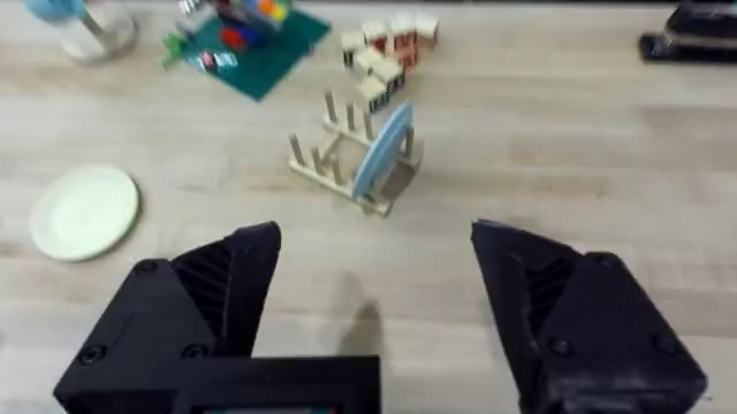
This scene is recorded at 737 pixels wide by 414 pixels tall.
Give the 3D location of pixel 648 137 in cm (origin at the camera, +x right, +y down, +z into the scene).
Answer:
(32.6, -7.5, 49.7)

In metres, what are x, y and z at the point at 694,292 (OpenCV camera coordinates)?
(0.319, 0.091, 0.418)

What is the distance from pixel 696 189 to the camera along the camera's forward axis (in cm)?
46.6

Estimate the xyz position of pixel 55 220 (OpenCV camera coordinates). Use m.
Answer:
(-0.357, 0.022, 0.472)

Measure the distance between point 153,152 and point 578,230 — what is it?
0.496m

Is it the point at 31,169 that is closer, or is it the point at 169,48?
the point at 31,169

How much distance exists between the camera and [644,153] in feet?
1.600

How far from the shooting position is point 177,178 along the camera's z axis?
491 millimetres

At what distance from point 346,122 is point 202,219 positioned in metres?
0.197

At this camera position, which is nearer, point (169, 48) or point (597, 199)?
point (597, 199)

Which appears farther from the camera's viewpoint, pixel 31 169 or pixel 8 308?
pixel 31 169

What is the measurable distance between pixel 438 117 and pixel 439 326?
250 mm

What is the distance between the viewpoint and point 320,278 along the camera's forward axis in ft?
1.427

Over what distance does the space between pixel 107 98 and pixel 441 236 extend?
46.4cm

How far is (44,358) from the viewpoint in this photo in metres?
0.409

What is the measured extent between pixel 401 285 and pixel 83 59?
20.76 inches

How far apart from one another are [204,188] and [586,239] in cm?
42.5

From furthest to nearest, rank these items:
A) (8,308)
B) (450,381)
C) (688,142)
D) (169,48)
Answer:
(169,48)
(688,142)
(8,308)
(450,381)

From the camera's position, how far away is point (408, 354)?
15.80 inches

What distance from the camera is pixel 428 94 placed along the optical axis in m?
0.535

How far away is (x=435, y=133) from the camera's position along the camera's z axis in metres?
0.508

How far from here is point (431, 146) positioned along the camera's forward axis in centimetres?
50.0

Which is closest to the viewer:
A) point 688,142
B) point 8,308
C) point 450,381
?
point 450,381
